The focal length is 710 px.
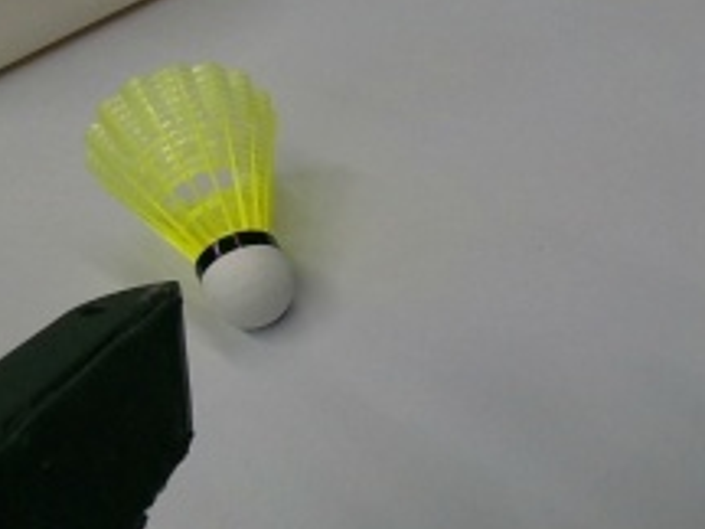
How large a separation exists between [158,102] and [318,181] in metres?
0.066

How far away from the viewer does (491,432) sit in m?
0.177

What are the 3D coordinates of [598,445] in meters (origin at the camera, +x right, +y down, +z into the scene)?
(0.060, 0.044, 0.166)

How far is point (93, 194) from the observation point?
0.303m

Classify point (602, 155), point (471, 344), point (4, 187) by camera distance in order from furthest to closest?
point (4, 187) → point (602, 155) → point (471, 344)

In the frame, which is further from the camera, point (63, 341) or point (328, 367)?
point (328, 367)

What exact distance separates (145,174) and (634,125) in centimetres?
17.1

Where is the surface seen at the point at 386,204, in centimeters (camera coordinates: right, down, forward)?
(1.3, -2.2, 25.4)

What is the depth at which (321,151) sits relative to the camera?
288mm

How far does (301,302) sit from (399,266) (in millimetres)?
33

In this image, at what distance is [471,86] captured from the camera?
0.299m

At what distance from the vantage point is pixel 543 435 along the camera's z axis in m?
0.172

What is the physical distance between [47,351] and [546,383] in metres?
0.142

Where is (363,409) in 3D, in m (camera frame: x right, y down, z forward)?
(0.004, 0.039, 0.193)

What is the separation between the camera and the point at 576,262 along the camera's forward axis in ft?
0.690

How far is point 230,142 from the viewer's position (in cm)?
23.2

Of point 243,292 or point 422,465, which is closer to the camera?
point 422,465

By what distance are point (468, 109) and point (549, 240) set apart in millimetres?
87

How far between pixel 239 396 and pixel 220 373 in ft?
0.039

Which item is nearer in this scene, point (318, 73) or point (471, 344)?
point (471, 344)

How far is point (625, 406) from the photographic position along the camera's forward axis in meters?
0.172

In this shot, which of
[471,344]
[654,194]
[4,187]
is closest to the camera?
[471,344]

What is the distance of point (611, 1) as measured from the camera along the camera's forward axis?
1.068 feet
